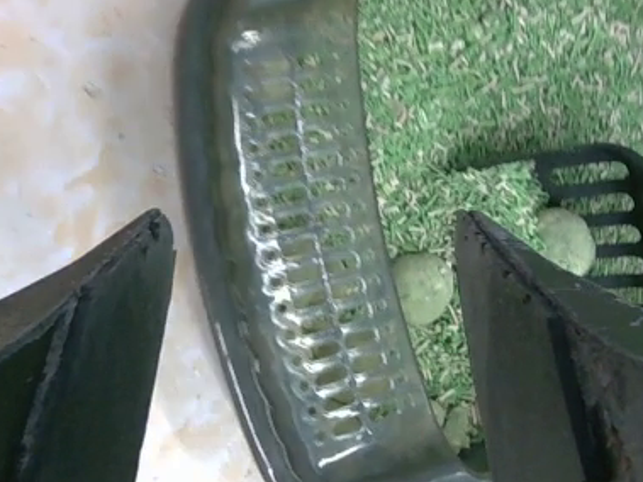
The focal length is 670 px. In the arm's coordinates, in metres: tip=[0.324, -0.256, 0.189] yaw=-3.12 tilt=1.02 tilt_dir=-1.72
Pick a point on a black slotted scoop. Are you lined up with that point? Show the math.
Black slotted scoop: at (601, 180)
Spot straight below the gripper: (247, 229)
Error right in the image ≈ 0.164 m
Error up in the image ≈ 0.021 m
Image right, in the arm's axes = (cos(yaw), sin(yaw)) = (cos(-3.12), sin(-3.12)) = (-1.000, -0.022)
Image up, in the arm's axes = (-sin(yaw), cos(yaw)) = (0.022, -1.000)
Move = error right × image right + error up × image up = 0.164 × (-1.000, -0.022) + 0.021 × (0.022, -1.000) = (-0.164, -0.025) m
New position = tip + move = (0.324, -0.256) + (-0.164, -0.025) = (0.160, -0.281) m
Length of the move = √((-0.164)² + (-0.025)²) = 0.166 m
Lined up (within 0.02 m)? 0.166 ≥ 0.02, so no
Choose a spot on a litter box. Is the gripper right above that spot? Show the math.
Litter box: at (353, 452)
Spot straight below the gripper: (247, 229)
Error right in the image ≈ 0.041 m
Error up in the image ≈ -0.083 m
Image right, in the arm's axes = (cos(yaw), sin(yaw)) = (cos(-3.12), sin(-3.12)) = (-1.000, -0.022)
Image up, in the arm's axes = (-sin(yaw), cos(yaw)) = (0.022, -1.000)
Move = error right × image right + error up × image up = 0.041 × (-1.000, -0.022) + (-0.083) × (0.022, -1.000) = (-0.043, 0.082) m
New position = tip + move = (0.324, -0.256) + (-0.043, 0.082) = (0.281, -0.174) m
Length of the move = √((-0.043)² + 0.082²) = 0.093 m
Lined up (within 0.02 m)? 0.093 ≥ 0.02, so no
